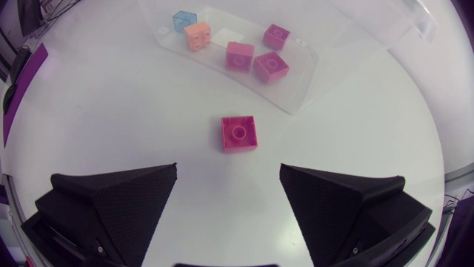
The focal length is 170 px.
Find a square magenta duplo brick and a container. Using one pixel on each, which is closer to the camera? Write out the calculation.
Square magenta duplo brick: pixel (239, 133), depth ≈ 16.8 cm
Container: pixel (343, 30), depth ≈ 28.3 cm
Comparison: 16.8 < 28.3
Answer: square magenta duplo brick
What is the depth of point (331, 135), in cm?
18.7
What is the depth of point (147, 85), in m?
0.197
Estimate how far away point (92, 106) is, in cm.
18.2
